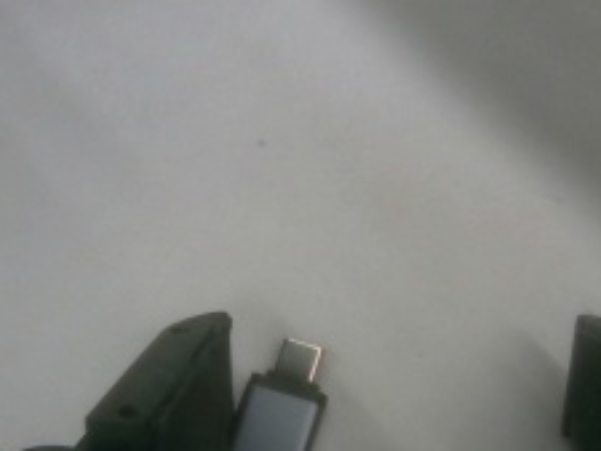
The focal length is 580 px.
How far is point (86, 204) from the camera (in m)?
0.121
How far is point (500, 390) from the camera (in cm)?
11.0
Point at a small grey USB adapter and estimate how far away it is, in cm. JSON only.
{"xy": [281, 401], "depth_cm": 10.2}
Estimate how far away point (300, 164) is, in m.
0.124
